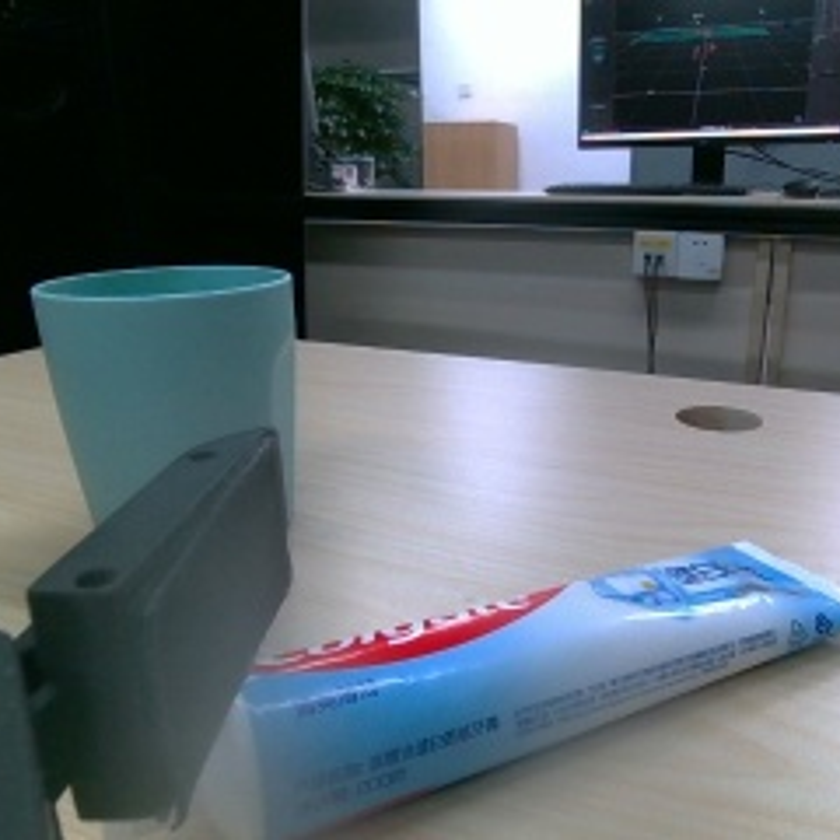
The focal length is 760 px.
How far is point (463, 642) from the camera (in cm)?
17.8
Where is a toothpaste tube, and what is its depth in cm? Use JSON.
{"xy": [376, 715], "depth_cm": 15.8}
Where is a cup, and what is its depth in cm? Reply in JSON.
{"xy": [169, 341], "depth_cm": 23.8}
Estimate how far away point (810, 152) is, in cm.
171.6
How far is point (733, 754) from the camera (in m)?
0.187
